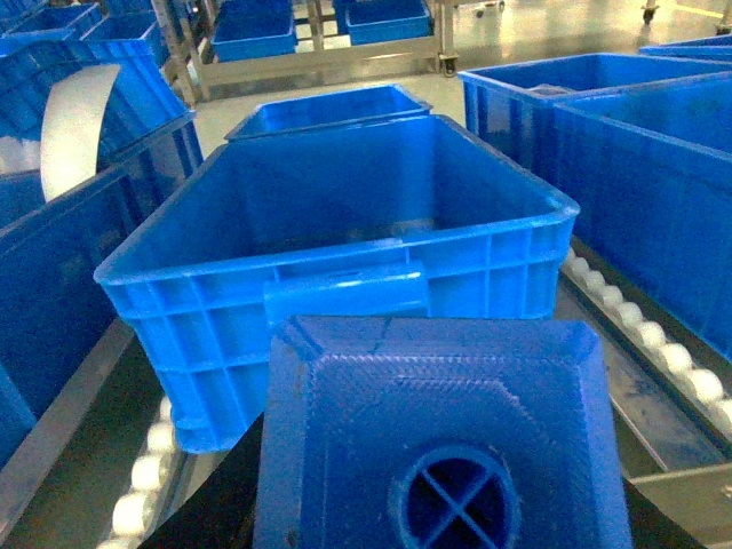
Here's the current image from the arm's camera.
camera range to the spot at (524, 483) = 2.2 in
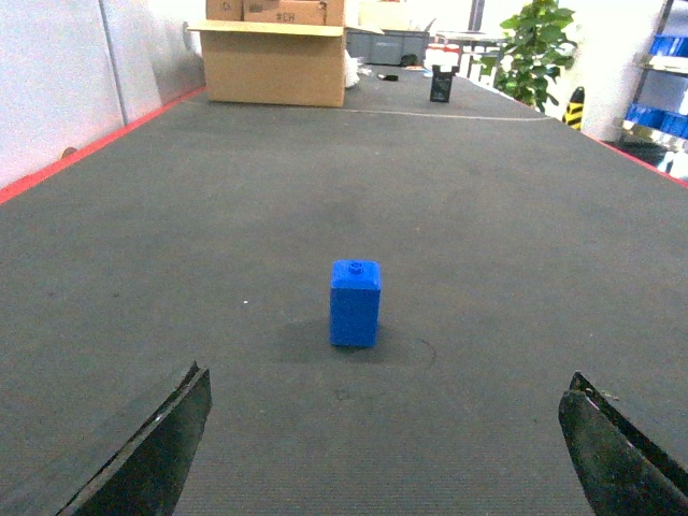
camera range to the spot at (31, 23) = 31.4 in
